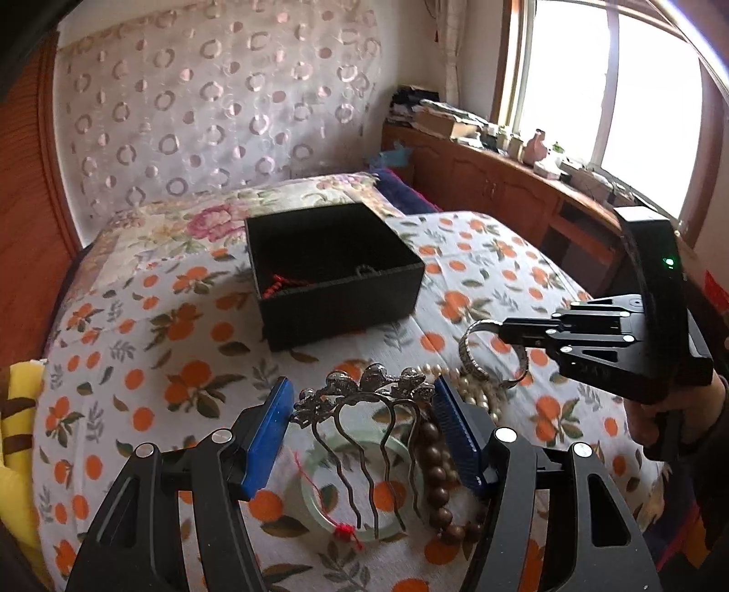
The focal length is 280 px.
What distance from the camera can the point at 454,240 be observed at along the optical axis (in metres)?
0.36

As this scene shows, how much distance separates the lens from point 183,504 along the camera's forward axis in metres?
0.11

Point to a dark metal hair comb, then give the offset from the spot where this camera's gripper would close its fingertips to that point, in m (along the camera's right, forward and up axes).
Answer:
(375, 378), offset (0.005, -0.013, 0.006)

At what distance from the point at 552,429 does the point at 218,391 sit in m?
0.26

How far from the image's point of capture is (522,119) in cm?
137.7

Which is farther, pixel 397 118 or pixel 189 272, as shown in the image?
pixel 397 118

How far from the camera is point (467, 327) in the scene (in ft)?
0.80

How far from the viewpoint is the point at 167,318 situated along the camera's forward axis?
21.9cm

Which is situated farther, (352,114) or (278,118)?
(352,114)

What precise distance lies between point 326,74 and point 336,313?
80.37 inches

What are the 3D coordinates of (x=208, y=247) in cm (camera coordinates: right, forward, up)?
(-50.7, 79.8, 20.4)

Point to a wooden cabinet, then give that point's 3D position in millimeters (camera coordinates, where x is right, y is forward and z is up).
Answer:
(492, 182), at (687, 1276, 680)

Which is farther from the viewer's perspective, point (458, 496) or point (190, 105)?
point (190, 105)

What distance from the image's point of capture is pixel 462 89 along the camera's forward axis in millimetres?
1524

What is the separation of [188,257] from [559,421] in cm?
41.8

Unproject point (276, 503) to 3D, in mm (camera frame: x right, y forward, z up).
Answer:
(-51, 129, -112)

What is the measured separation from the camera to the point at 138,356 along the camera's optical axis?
0.18 meters

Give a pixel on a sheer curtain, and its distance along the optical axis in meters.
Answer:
(214, 105), 1.249 meters

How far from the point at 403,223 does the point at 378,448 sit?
0.30 metres

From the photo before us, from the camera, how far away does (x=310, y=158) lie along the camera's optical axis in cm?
183.0
